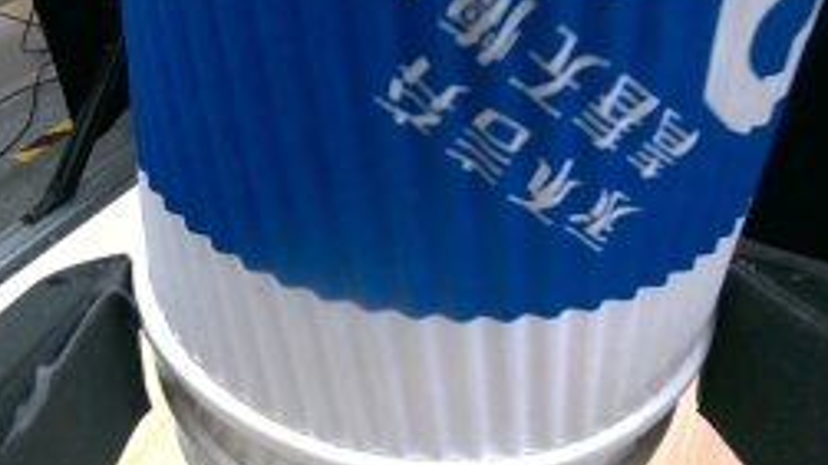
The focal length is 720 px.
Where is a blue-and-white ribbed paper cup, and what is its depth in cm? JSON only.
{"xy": [466, 41], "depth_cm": 4.8}
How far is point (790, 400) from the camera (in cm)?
7.7
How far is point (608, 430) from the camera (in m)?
0.074
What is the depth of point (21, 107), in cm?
182.0
